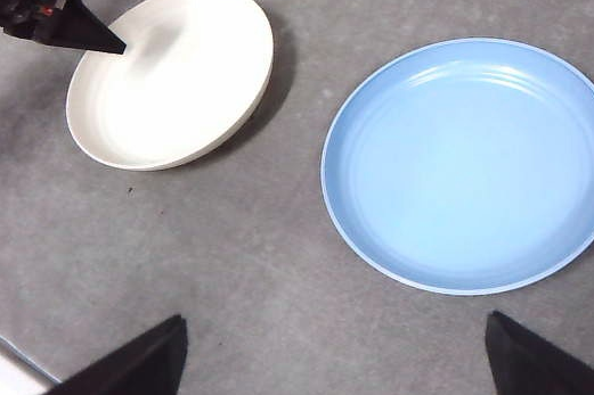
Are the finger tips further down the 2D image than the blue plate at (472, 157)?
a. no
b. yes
b
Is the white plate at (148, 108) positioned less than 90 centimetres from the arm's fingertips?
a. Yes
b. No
a
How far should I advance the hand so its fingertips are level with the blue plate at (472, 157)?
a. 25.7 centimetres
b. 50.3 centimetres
a
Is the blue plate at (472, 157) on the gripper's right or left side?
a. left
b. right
b
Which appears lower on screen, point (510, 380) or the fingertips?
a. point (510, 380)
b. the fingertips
a
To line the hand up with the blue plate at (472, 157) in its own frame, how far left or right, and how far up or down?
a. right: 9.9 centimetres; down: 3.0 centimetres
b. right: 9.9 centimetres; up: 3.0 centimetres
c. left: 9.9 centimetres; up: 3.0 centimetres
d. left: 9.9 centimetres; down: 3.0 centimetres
a
